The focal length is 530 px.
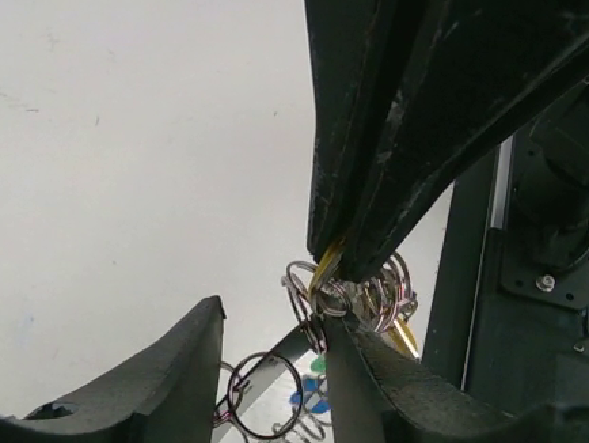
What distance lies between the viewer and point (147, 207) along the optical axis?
1.545ft

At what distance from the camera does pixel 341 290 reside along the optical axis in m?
0.13

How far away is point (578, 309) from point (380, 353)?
1.277ft

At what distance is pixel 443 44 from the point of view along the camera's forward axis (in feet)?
0.23

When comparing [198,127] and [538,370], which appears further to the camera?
[198,127]

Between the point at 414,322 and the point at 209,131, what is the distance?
263 millimetres

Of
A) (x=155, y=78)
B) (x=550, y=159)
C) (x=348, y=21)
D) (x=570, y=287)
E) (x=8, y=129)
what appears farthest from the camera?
(x=155, y=78)

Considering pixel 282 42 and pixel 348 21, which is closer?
pixel 348 21

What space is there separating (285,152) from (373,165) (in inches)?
16.60

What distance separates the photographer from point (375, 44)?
76 millimetres

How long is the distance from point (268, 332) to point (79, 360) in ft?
0.48

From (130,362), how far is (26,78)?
1.799 ft

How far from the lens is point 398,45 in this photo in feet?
0.25

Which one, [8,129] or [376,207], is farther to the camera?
[8,129]

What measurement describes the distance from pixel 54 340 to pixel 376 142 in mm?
384

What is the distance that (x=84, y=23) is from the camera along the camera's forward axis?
0.60 m

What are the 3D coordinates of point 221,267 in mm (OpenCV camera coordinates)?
(-61, 38, 442)

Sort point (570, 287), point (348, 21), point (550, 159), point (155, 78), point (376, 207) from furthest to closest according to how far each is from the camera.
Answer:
point (155, 78) > point (570, 287) > point (550, 159) > point (376, 207) > point (348, 21)

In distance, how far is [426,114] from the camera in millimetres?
78

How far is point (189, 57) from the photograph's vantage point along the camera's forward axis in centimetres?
57.6

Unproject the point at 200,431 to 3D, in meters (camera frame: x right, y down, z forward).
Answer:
(-0.020, 0.044, 0.109)

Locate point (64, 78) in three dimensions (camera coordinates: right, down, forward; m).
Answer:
(-0.241, -0.149, 0.553)

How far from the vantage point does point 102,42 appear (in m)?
0.58
